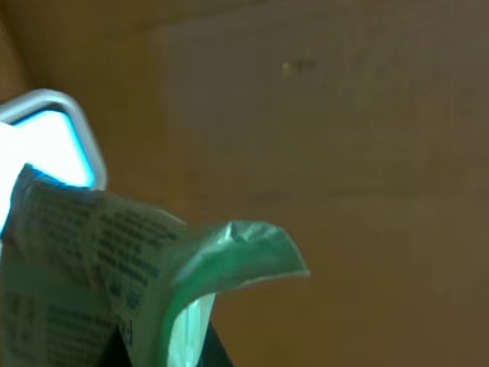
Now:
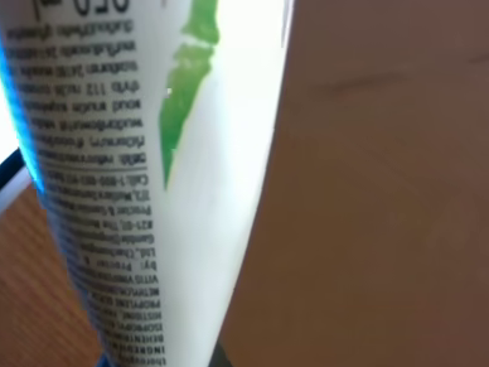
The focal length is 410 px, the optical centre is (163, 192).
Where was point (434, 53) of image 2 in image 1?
[314, 186]
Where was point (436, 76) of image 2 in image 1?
[318, 199]
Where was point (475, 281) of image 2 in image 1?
[367, 341]
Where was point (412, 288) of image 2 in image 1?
[328, 340]
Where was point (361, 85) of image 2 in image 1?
[279, 197]
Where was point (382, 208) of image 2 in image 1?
[300, 276]
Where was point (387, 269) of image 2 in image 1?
[309, 322]
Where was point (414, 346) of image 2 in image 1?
out of view
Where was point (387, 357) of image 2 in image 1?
out of view
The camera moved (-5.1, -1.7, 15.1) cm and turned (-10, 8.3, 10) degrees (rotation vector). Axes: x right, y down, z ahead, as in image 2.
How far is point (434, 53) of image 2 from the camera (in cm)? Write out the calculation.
Match in image 1: (314, 186)
Lens distortion: small
Without the rotation = (314, 186) rotated by (10, -8.3, -10) degrees = (243, 95)
Disparity in x = 243 - 434 = -191 px
Pixels from centre = 243 - 163 = 80 px
Depth = (focal length * move right - pixels from centre * move ahead) / disparity = (410 * (-5.1) - 80 * 15.1) / (-191) = (-2091 - 1208) / (-191) = -3299 / (-191) = 17.3 cm
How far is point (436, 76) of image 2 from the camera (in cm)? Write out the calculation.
Match in image 1: (318, 199)
Lens distortion: small
Without the rotation = (318, 199) rotated by (10, -8.3, -10) degrees = (248, 107)
Disparity in x = 248 - 436 = -188 px
Pixels from centre = 248 - 163 = 85 px
Depth = (focal length * move right - pixels from centre * move ahead) / disparity = (410 * (-5.1) - 85 * 15.1) / (-188) = (-2091 - 1283.5) / (-188) = -3374.5 / (-188) = 17.9 cm
